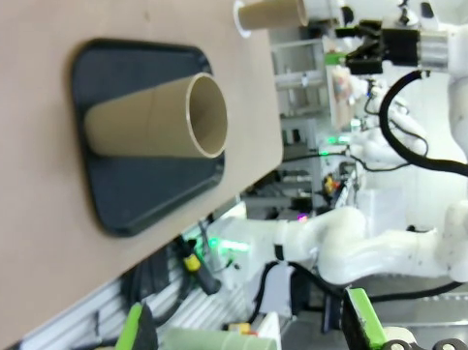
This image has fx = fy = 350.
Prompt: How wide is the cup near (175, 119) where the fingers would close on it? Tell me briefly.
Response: My estimate is 0.072 meters.

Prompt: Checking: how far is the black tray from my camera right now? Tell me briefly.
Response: Approximately 0.484 meters.

